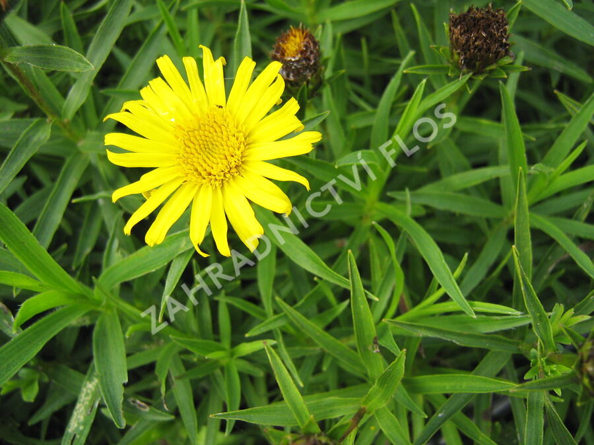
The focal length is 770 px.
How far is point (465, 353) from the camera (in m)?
0.190
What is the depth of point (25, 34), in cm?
18.3
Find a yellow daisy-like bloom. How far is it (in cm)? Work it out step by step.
Position in the image: (210, 149)
Opposite edges: (125, 228), (291, 97)
Span in pixels = sqrt((291 - 125)**2 + (228 - 97)**2) = 211 px
Actual span ~ 4.2 cm
Distance from the camera = focal length * actual span / span in pixels = 770 * 4.2 / 211 = 15.3 cm
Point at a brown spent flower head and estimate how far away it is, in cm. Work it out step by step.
Position in the image: (479, 37)
Opposite edges: (465, 68), (492, 7)
Span in pixels = sqrt((492 - 465)**2 + (68 - 7)**2) = 67 px
Actual span ~ 1.3 cm
Distance from the camera = focal length * actual span / span in pixels = 770 * 1.3 / 67 = 14.9 cm
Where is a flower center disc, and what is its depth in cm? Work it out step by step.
Position in the image: (211, 148)
Opposite edges: (202, 183), (221, 108)
Span in pixels = sqrt((221 - 202)**2 + (183 - 108)**2) = 77 px
Actual span ~ 1.5 cm
Distance from the camera = focal length * actual span / span in pixels = 770 * 1.5 / 77 = 15.0 cm
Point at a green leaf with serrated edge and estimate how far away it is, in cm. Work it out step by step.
Position in the image: (363, 323)
Opposite edges: (350, 250), (373, 378)
Span in pixels = sqrt((373 - 350)**2 + (378 - 250)**2) = 130 px
Actual span ~ 2.6 cm
Distance from the camera = focal length * actual span / span in pixels = 770 * 2.6 / 130 = 15.4 cm
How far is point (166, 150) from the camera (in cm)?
15.4
